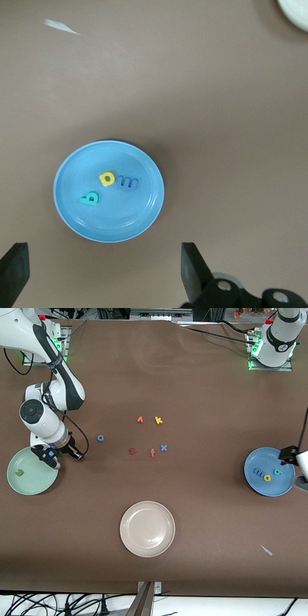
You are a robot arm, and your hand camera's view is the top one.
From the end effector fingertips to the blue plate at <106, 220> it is 33.9 cm.
